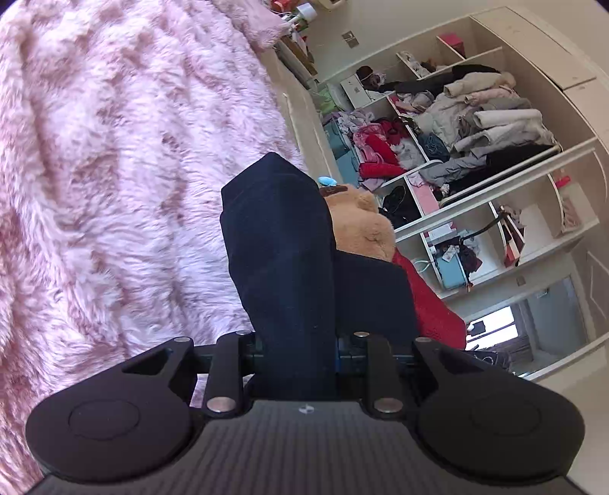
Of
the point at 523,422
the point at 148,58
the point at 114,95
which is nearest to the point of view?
the point at 523,422

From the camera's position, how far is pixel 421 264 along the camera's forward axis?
182.7 centimetres

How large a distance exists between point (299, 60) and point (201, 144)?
1.245 metres

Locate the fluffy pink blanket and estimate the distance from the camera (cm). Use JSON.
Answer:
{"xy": [114, 152], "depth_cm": 16.2}

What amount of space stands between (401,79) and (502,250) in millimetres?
1743

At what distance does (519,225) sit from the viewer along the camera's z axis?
1440 mm

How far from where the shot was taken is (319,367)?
99mm

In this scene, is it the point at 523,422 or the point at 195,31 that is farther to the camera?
the point at 195,31

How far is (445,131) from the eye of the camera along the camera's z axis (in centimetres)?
164.2

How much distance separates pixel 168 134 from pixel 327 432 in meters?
0.251

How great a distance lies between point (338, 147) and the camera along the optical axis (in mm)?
2005

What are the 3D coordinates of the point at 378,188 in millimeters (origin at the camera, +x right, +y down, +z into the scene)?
(472, -431, 1786)

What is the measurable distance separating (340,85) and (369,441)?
109.37 inches

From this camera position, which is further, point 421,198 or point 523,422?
point 421,198

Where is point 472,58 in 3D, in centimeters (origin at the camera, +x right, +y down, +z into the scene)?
(134.4, -158.8, 159.7)

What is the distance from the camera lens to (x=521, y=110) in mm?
1274

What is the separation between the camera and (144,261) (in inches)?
6.17

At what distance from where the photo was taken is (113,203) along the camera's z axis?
152 millimetres
